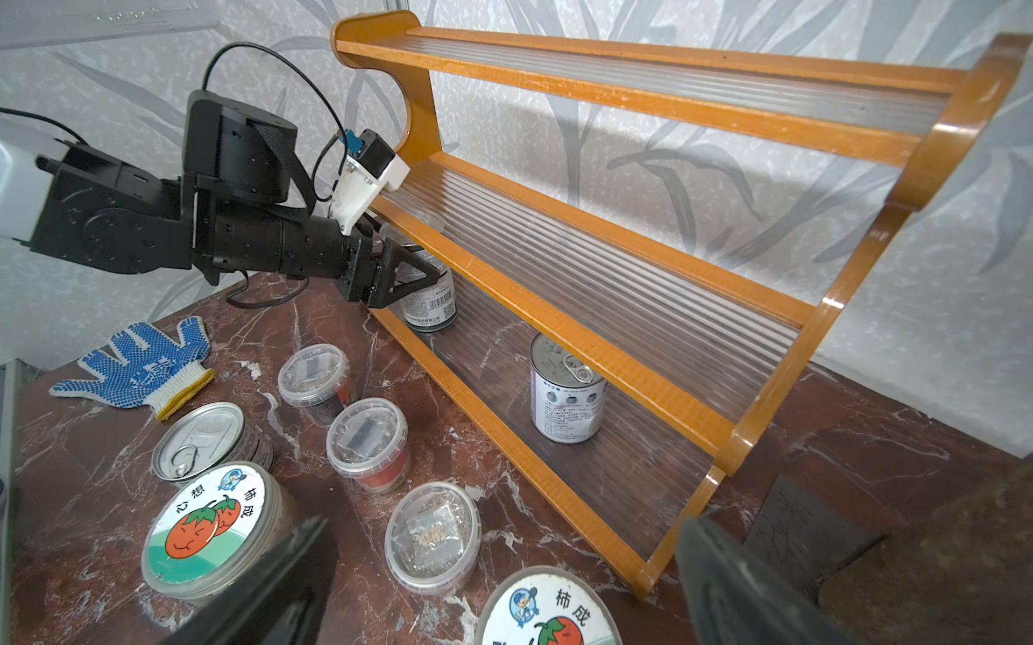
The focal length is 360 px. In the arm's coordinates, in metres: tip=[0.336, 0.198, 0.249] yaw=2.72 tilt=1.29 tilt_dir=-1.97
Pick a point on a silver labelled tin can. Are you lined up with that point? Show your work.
Silver labelled tin can: pixel (568, 388)
Spot straight below the gripper: below the image
Offset right in the image ≈ 0.041 m
Offset up in the image ≈ 0.156 m
Image right, in the arm's axes = (cos(yaw), sin(yaw)) = (cos(2.72), sin(2.72)) = (-0.912, 0.409)
Image up, in the arm's axes = (-sin(yaw), cos(yaw)) = (-0.409, -0.912)
Move = offset right × image right + offset up × image up = 0.041 × (-0.912, 0.409) + 0.156 × (-0.409, -0.912) = (-0.101, -0.126) m
Target = tip + move = (0.336, 0.198) + (-0.101, -0.126) = (0.235, 0.072) m
Distance to move = √((-0.101)² + (-0.126)²) = 0.161 m
Lined up (within 0.02 m)? 0.161 ≥ 0.02, so no
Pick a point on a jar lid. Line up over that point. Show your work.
Jar lid: pixel (313, 370)
Spot straight below the gripper: below the image
Offset right in the image ≈ -0.221 m
Offset up in the image ≈ 0.217 m
Image right, in the arm's axes = (cos(yaw), sin(yaw)) = (cos(2.72), sin(2.72)) = (-0.912, 0.409)
Image up, in the arm's axes = (-sin(yaw), cos(yaw)) = (-0.409, -0.912)
Move = offset right × image right + offset up × image up = -0.221 × (-0.912, 0.409) + 0.217 × (-0.409, -0.912) = (0.113, -0.288) m
Target = tip + move = (0.336, 0.198) + (0.113, -0.288) = (0.449, -0.090) m
Distance to move = √(0.113² + (-0.288)²) = 0.309 m
Lined up already (within 0.02 m)? 0.309 ≥ 0.02, so no
